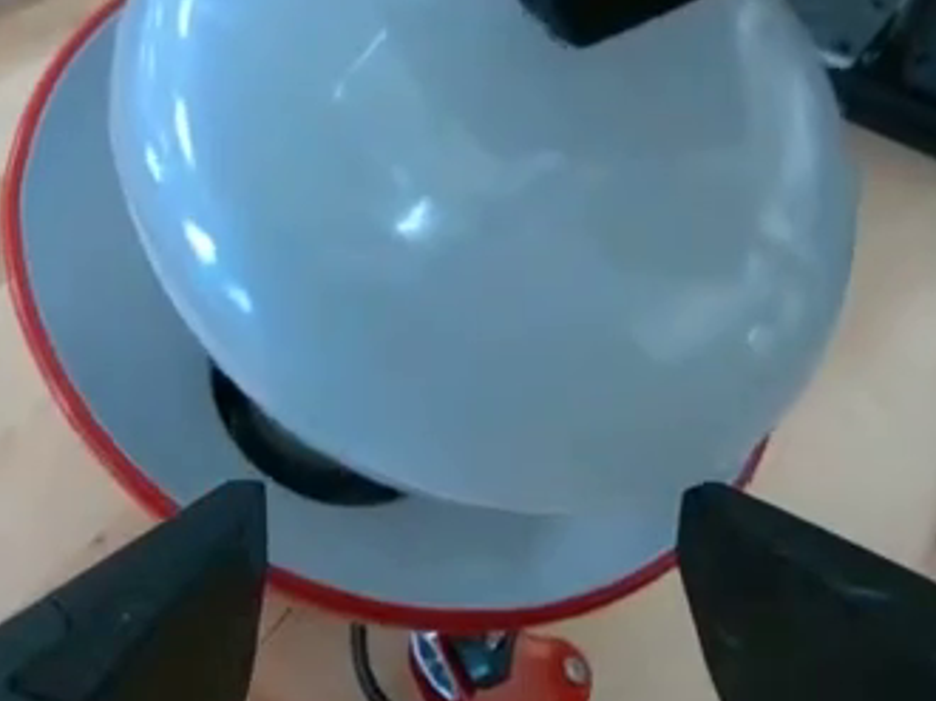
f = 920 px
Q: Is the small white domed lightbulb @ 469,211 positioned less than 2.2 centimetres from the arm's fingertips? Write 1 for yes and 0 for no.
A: 0
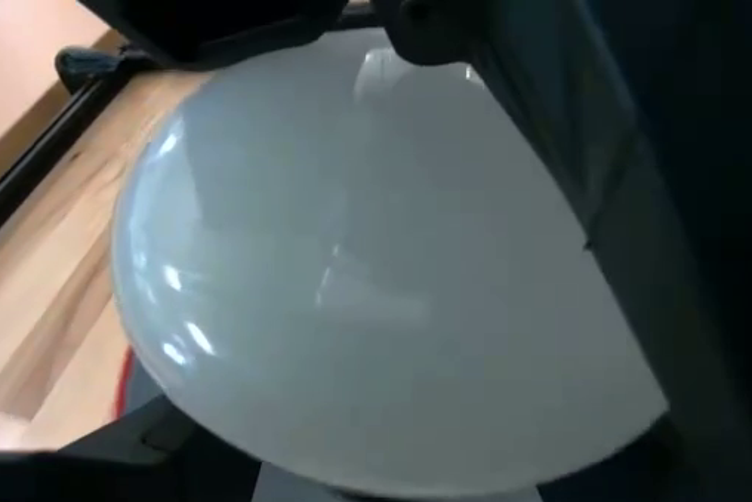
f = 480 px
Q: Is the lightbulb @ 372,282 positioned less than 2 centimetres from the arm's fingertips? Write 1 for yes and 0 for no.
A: 0
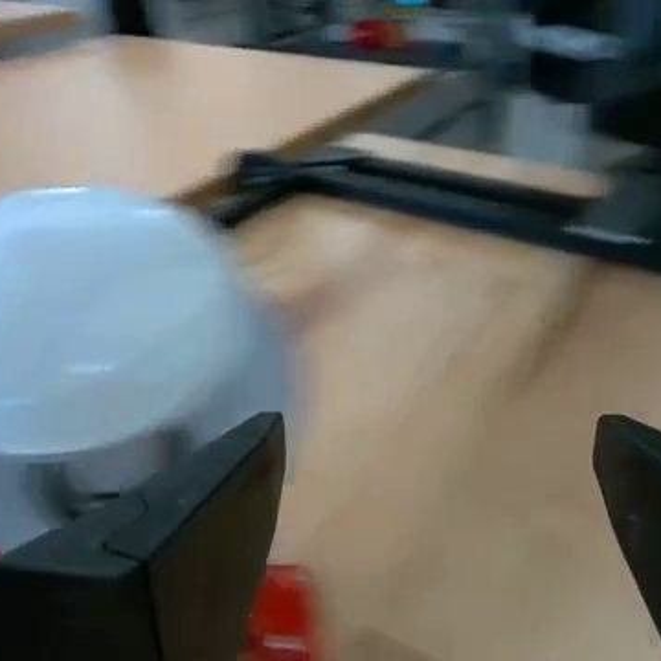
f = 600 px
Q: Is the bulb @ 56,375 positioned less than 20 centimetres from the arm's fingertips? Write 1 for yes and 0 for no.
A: 1
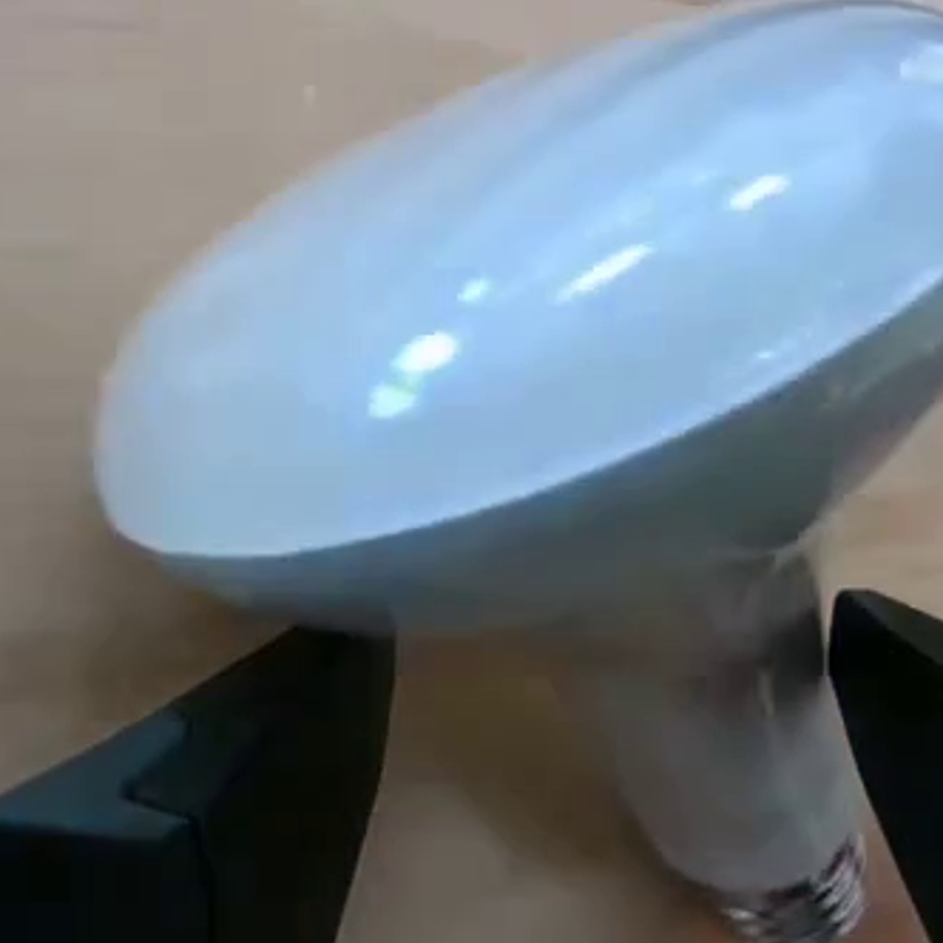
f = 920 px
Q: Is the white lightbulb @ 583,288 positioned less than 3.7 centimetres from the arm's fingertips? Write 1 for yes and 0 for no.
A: 0
